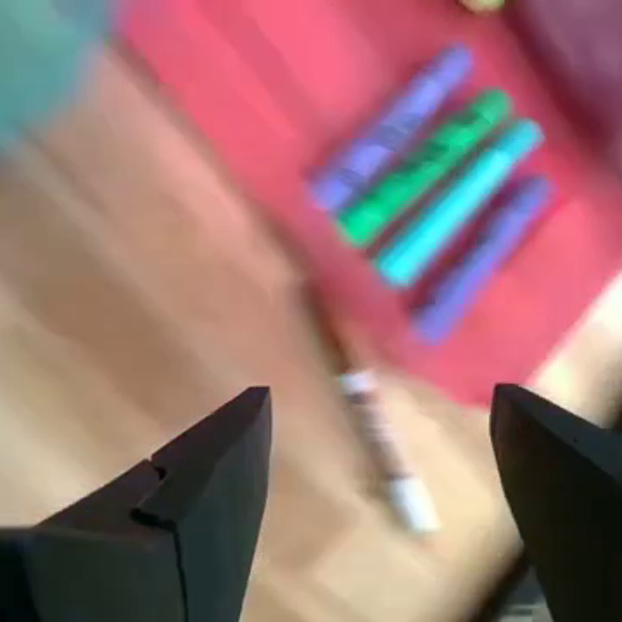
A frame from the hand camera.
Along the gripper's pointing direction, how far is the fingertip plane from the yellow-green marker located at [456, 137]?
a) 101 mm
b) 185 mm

b

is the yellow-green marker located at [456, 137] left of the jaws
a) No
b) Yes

a

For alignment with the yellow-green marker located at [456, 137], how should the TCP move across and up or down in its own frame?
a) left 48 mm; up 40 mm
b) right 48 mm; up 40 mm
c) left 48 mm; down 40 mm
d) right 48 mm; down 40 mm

b

